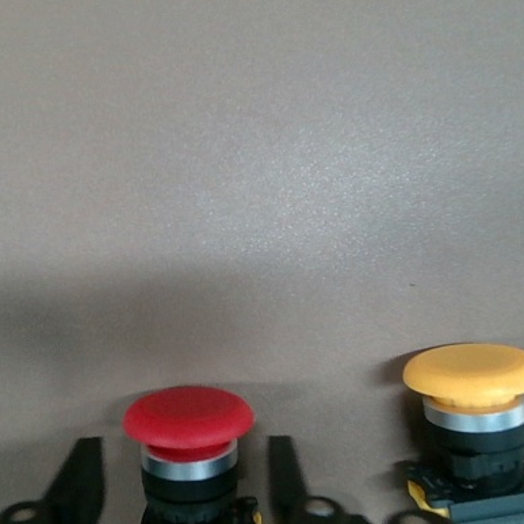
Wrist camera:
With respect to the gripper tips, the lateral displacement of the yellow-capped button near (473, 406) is 8.4 centimeters right.
